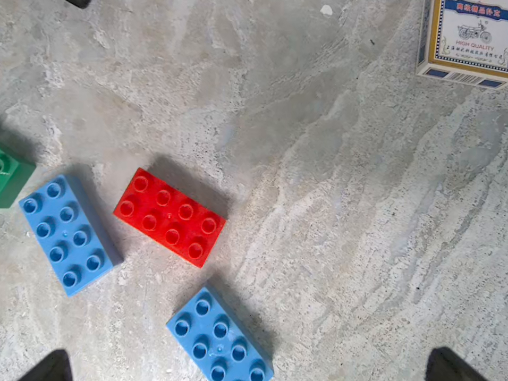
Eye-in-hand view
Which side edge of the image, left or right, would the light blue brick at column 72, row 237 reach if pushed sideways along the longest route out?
right
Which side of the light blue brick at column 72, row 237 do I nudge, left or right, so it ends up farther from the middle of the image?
right
